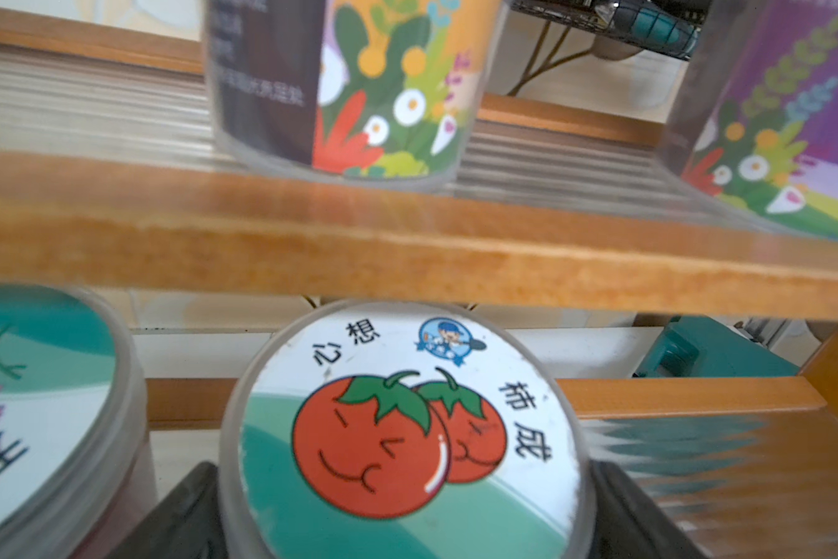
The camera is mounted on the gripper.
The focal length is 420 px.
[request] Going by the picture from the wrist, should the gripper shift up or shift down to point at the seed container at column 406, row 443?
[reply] Up
